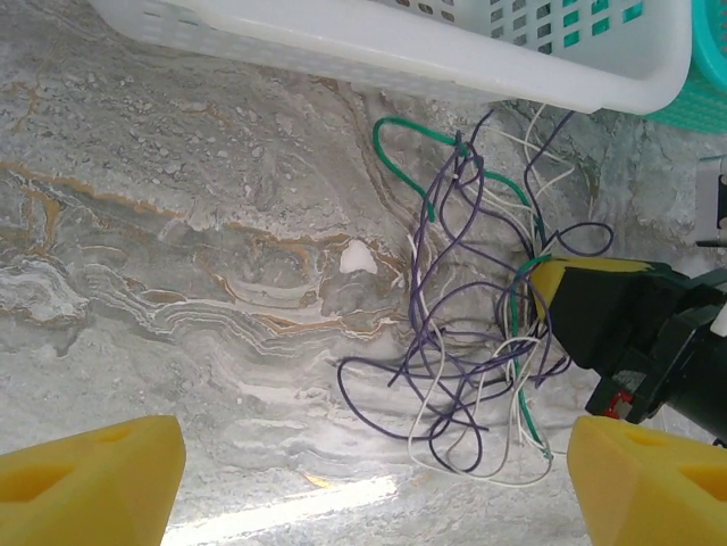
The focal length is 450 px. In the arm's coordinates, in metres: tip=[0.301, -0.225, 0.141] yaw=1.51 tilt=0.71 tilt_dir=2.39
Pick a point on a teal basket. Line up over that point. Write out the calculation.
Teal basket: at (698, 108)
Going straight down, the gripper lands at: (243, 370)
Offset right in the picture ≈ 0.268 m
Offset up in the picture ≈ 0.154 m
Picture right, in the arm's axes = (cos(yaw), sin(yaw)) = (cos(1.51), sin(1.51)) = (0.061, 0.998)
Picture up, in the arm's axes = (-sin(yaw), cos(yaw)) = (-0.998, 0.061)
Move = offset right · picture right + offset up · picture up = 0.268 · (0.061, 0.998) + 0.154 · (-0.998, 0.061) = (-0.137, 0.277) m
Goal = tip + move = (0.301, -0.225) + (-0.137, 0.277) = (0.164, 0.052) m
Distance to move = √((-0.137)² + 0.277²) = 0.309 m
Lined up before the move (within 0.02 m)? 0.309 ≥ 0.02, so no
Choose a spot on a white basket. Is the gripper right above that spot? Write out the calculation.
White basket: at (619, 56)
Going straight down, the gripper lands at: (243, 370)
Offset right in the picture ≈ 0.146 m
Offset up in the picture ≈ 0.141 m
Picture right, in the arm's axes = (cos(yaw), sin(yaw)) = (cos(1.51), sin(1.51)) = (0.061, 0.998)
Picture up, in the arm's axes = (-sin(yaw), cos(yaw)) = (-0.998, 0.061)
Move = offset right · picture right + offset up · picture up = 0.146 · (0.061, 0.998) + 0.141 · (-0.998, 0.061) = (-0.132, 0.154) m
Goal = tip + move = (0.301, -0.225) + (-0.132, 0.154) = (0.169, -0.071) m
Distance to move = √((-0.132)² + 0.154²) = 0.203 m
Lined up (within 0.02 m)? 0.203 ≥ 0.02, so no
